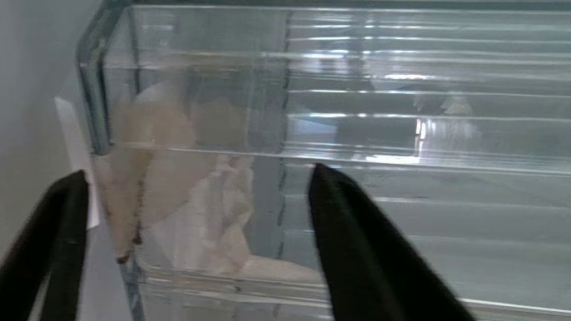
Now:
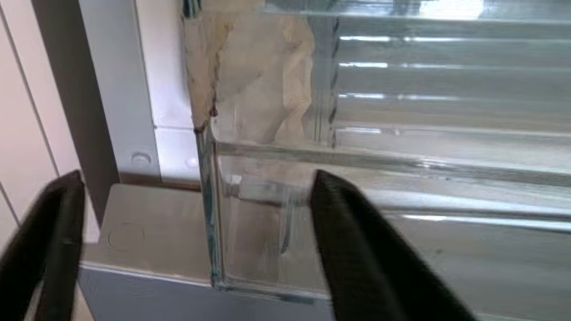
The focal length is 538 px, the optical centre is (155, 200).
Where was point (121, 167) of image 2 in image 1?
out of view
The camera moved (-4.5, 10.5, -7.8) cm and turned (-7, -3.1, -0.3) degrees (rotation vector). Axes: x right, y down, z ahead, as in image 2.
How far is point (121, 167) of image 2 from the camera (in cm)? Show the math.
Same point in image 1: out of view, so can't triangulate
Estimated depth ~ 31.0 cm
